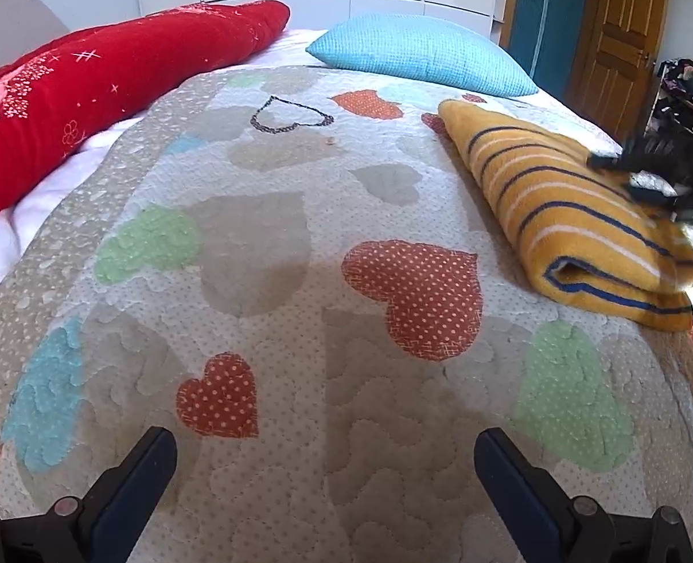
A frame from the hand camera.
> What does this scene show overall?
A bed is covered with a quilt decorated with colourful patches, with a red bolster-like cushion on the left and a light blue pillow at the back. A folded mustard-yellow striped cloth lies on the right, where a dark gripper seems to be reaching towards it. Two dark gripper fingers are also visible at the bottom of the view.
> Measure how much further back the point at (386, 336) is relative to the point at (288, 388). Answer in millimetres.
26 mm
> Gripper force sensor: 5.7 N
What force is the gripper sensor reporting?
5.7 N
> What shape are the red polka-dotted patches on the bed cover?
The red polka-dotted patches are heart-shaped.
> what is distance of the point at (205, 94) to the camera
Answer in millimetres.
471 mm
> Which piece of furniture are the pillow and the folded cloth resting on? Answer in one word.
Bed
